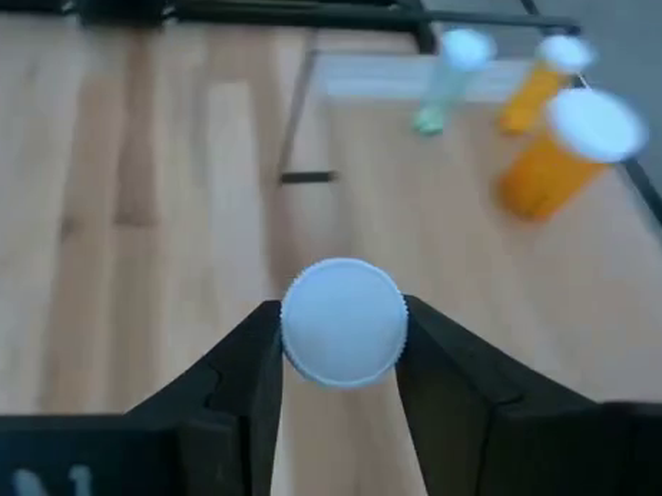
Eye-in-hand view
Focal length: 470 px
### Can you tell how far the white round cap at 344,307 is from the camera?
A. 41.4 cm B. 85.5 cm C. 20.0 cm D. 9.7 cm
D

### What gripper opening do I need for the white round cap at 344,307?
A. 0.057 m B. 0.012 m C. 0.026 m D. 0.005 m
C

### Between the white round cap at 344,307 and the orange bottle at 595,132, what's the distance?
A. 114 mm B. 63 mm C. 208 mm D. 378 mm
C

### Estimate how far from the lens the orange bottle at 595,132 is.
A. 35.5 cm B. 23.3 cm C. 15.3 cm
B

